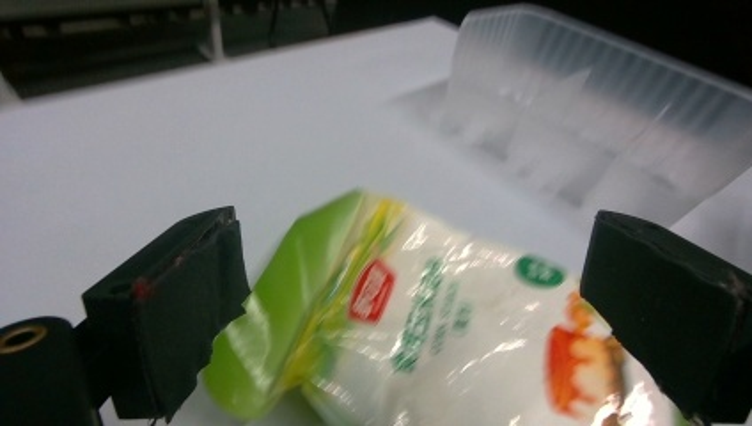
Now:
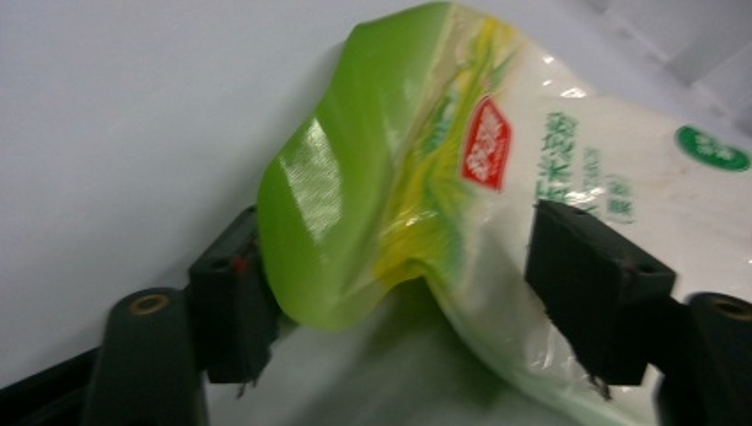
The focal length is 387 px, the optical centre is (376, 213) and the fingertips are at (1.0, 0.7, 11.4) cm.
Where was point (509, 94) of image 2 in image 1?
[395, 252]
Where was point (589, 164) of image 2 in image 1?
[449, 295]
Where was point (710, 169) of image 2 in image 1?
[532, 288]
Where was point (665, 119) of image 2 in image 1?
[511, 253]
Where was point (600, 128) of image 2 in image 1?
[463, 266]
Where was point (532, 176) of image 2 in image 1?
[406, 309]
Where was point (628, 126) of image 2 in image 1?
[483, 262]
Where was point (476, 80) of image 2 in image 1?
[365, 250]
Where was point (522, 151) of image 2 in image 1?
[400, 292]
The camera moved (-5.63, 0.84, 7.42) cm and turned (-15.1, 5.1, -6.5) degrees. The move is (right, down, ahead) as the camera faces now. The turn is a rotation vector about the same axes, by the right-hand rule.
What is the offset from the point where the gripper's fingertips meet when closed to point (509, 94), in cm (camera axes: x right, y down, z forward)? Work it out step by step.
Same point in image 1: (395, 252)
Lens distortion: small
With the camera's turn undone = (395, 252) rotated by (15.1, -5.1, 6.5) degrees = (362, 149)
Shift in x = 362 - 509 = -147 px
Pixels from centre = 362 - 376 = -14 px
Depth = (focal length * move right - pixels from centre * move ahead) / shift = (387 * (-5.63) - (-14) * 7.42) / (-147) = (-2178.81 - (-103.88)) / (-147) = -2074.93 / (-147) = 14.1 cm
Right of the camera = (x - centre x) * depth / focal length = (509 - 376) * 14.1 / 387 = 4.8 cm
Down from the camera = (y - centre y) * depth / focal length = (94 - 213) * 14.1 / 387 = -4.3 cm
From the fingertips = (right, down, depth) - fingertips = (4.8, -4.3, 14.1) - (1.0, 0.7, 11.4) = (3.8, -5.0, 2.7) cm
Between the fingers? no
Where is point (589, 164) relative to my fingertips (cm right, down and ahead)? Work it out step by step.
Same point in image 1: (449, 295)
Lens distortion: small
With the camera's turn undone = (449, 295) rotated by (15.1, -5.1, 6.5) degrees = (409, 197)
Shift in x = 409 - 589 = -180 px
Pixels from centre = 409 - 376 = 33 px
Depth = (focal length * move right - pixels from centre * move ahead) / shift = (387 * (-5.63) - 33 * 7.42) / (-180) = (-2178.81 - 244.86) / (-180) = -2423.67 / (-180) = 13.5 cm
Right of the camera = (x - centre x) * depth / focal length = (589 - 376) * 13.5 / 387 = 7.4 cm
Down from the camera = (y - centre y) * depth / focal length = (164 - 213) * 13.5 / 387 = -1.7 cm
From the fingertips = (right, down, depth) - fingertips = (7.4, -1.7, 13.5) - (1.0, 0.7, 11.4) = (6.4, -2.4, 2.1) cm
Between the fingers? no
